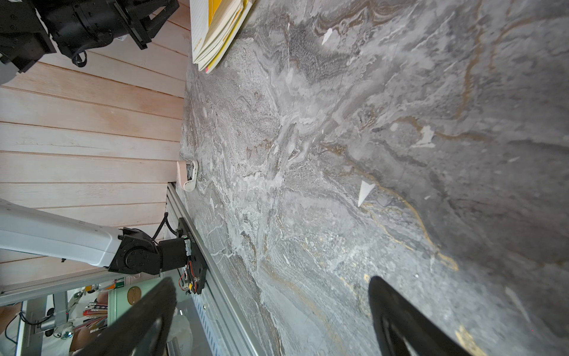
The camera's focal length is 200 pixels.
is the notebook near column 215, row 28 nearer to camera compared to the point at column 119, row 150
Yes.

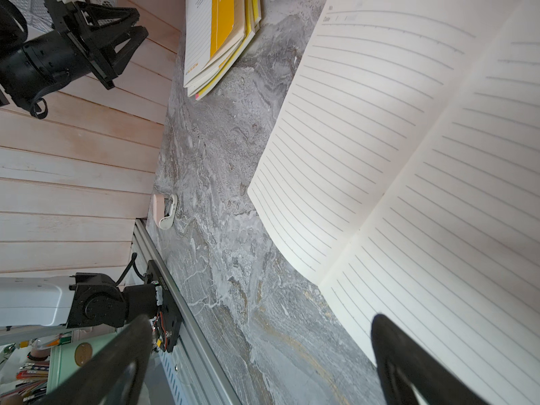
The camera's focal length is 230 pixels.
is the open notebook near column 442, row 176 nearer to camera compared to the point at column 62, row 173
Yes.

